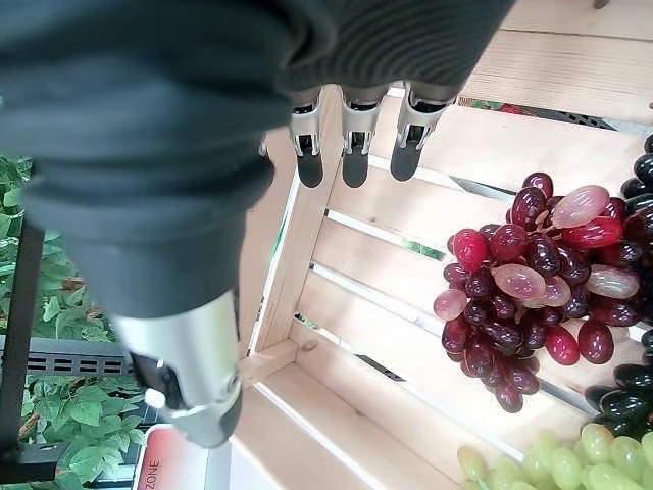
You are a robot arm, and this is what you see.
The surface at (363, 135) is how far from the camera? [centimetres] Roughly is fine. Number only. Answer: 17
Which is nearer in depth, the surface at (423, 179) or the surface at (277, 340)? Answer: surface at (423, 179)
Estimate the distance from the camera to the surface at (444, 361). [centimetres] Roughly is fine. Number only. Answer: 26
